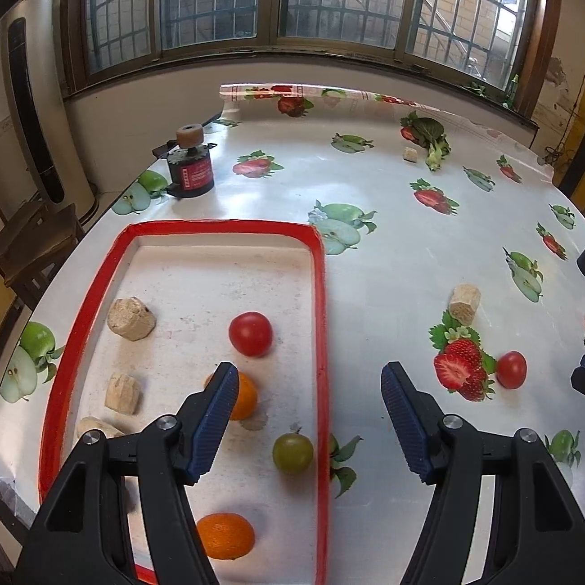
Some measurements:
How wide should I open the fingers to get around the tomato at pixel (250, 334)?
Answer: The tomato at pixel (250, 334): about 3.2cm.
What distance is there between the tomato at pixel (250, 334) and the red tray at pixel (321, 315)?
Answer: It's about 5.3cm.
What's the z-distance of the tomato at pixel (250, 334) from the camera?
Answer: Depth: 18.8cm.
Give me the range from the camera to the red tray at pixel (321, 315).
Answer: 20.1cm.
